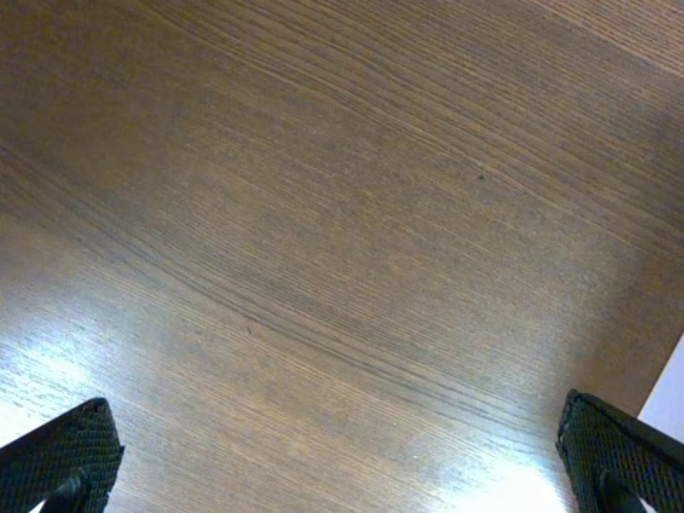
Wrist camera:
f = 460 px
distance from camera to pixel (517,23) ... 28.9 centimetres
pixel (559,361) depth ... 32.5 centimetres
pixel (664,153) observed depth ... 29.4 centimetres
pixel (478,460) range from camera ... 34.4 centimetres
